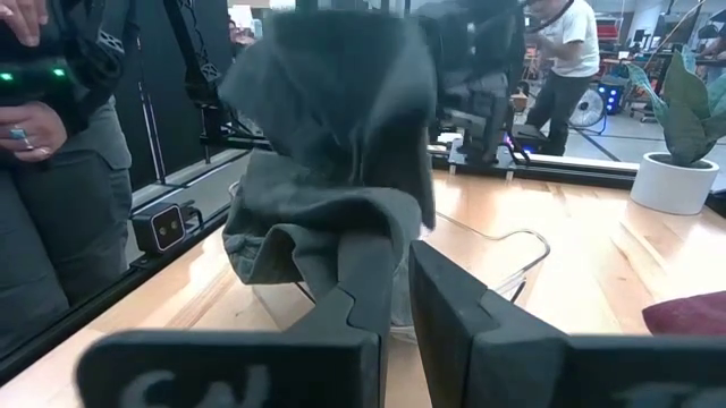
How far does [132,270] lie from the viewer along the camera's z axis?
401mm

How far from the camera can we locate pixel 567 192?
695 mm

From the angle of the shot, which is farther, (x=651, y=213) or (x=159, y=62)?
(x=159, y=62)

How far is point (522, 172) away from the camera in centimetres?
75.8

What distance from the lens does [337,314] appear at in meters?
0.07

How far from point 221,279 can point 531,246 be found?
0.40m

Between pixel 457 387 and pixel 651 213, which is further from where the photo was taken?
pixel 651 213

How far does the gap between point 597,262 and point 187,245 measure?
1.701 feet

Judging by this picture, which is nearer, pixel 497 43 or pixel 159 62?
pixel 497 43

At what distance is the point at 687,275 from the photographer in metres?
0.44

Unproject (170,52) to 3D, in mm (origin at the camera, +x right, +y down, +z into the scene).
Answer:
(-1550, -1232, 2966)

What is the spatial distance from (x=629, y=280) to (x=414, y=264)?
46.0 centimetres

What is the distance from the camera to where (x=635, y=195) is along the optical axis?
0.66m

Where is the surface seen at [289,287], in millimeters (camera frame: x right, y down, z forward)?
(-74, 86, 381)

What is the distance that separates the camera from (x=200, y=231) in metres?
0.48

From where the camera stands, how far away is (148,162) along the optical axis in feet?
10.19

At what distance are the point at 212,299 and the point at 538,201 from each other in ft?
1.81

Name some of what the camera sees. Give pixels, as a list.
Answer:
- hat [339,147]
- person [51,147]
